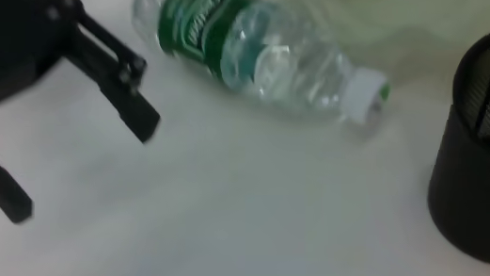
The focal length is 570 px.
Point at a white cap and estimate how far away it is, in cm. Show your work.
Pixel: (368, 89)
Edges: (353, 120), (377, 71)
Size in pixels = sqrt((377 - 353)^2 + (120 - 71)^2) = 55 px
True size ≈ 3.2 cm
Distance = focal length * true size / size in pixels = 570 * 3.2 / 55 = 33.2 cm
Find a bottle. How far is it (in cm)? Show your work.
Pixel: (267, 52)
Edges: (245, 93), (276, 4)
Size in pixels = sqrt((276 - 245)^2 + (93 - 4)^2) = 94 px
True size ≈ 5.9 cm
Distance = focal length * true size / size in pixels = 570 * 5.9 / 94 = 35.8 cm
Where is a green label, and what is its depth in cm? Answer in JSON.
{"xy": [200, 10], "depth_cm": 35.9}
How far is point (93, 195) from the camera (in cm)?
37.5
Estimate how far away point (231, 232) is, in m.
0.346
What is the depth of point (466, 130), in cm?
24.0
